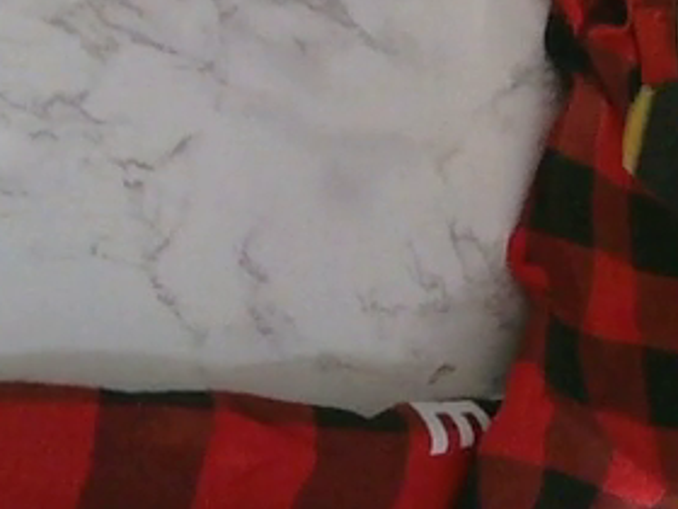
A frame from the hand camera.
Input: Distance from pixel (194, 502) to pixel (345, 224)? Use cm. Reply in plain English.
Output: The distance separating pixel (345, 224) and pixel (194, 502) is roughly 11.5 centimetres.
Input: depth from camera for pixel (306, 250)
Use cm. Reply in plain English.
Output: The distance from the camera to pixel (306, 250) is 36.0 centimetres.
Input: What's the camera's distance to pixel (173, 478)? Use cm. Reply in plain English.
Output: In camera coordinates, pixel (173, 478) has a depth of 31.4 centimetres.
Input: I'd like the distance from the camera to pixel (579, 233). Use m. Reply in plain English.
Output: From the lens, pixel (579, 233) is about 0.431 metres away.
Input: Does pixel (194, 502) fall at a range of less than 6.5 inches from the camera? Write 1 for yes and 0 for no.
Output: 0
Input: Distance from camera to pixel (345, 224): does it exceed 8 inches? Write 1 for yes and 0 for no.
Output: 1
